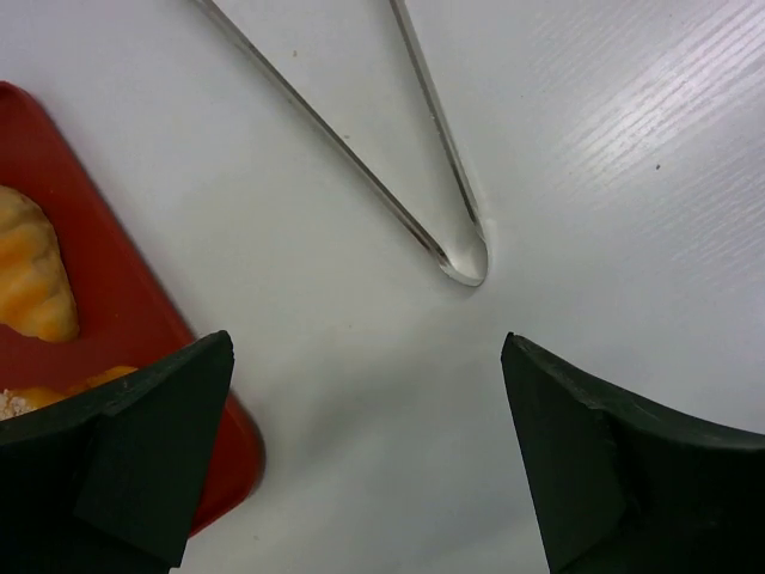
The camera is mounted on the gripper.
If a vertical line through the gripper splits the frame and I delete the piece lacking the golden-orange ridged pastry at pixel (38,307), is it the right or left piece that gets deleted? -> right
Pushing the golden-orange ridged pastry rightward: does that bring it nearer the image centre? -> yes
